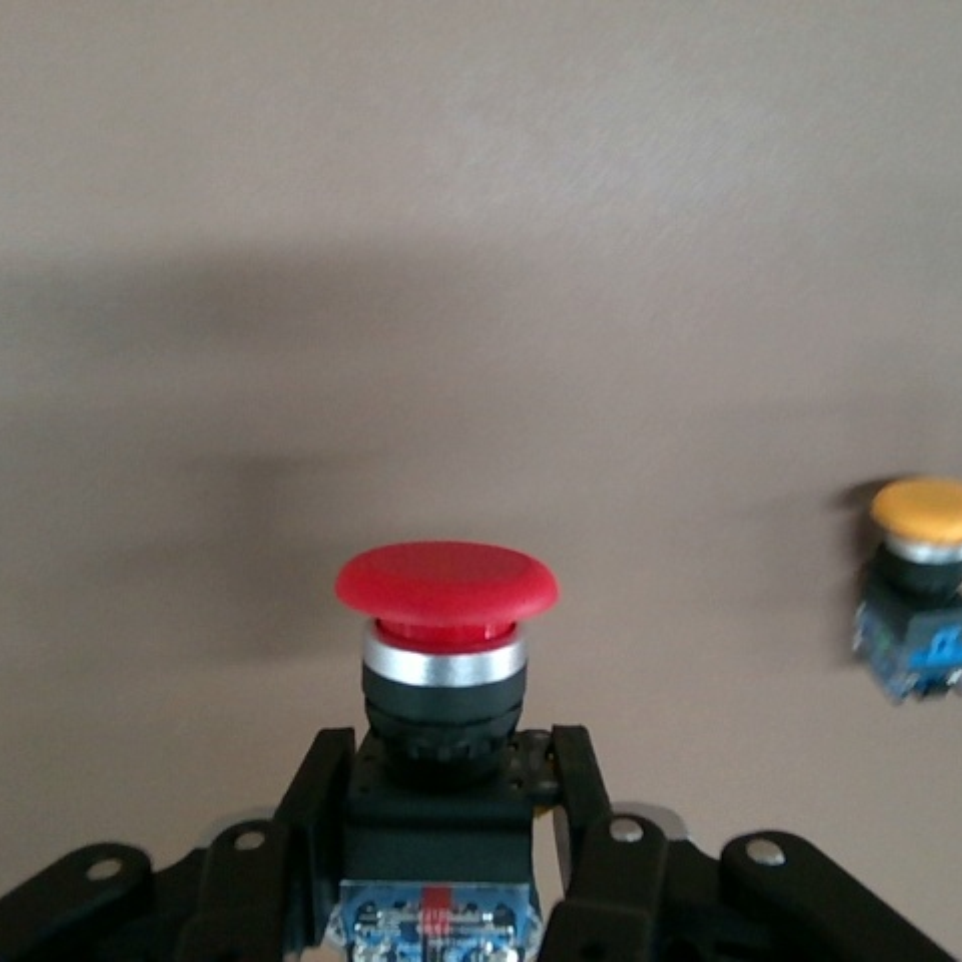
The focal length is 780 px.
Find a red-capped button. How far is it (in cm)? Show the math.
Location: (443, 596)
Endpoints: (339, 597), (556, 597)
Apparent size = 556 - 339 = 217 px
True size ≈ 3.8 cm
Depth = focal length × true size / apparent size = 780 × 3.8 / 217 = 13.7 cm
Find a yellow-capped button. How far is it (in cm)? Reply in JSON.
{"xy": [920, 510], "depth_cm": 26.9}
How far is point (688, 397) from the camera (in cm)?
27.7
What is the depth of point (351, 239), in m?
0.252
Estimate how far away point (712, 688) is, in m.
0.315
